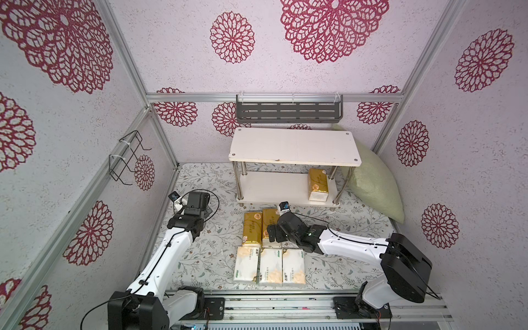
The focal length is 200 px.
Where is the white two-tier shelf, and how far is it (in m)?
(338, 147), 0.813 m
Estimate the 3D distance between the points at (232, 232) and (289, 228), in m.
0.382
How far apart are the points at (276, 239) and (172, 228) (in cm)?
37.8
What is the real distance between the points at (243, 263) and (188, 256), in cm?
25.9
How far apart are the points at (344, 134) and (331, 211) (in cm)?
38.6
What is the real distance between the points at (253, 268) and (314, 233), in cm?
32.1
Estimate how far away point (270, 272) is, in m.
0.784
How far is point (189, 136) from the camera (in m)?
1.134
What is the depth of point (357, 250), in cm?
52.1
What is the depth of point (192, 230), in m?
0.558
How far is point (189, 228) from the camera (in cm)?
54.8
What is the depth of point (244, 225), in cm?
90.4
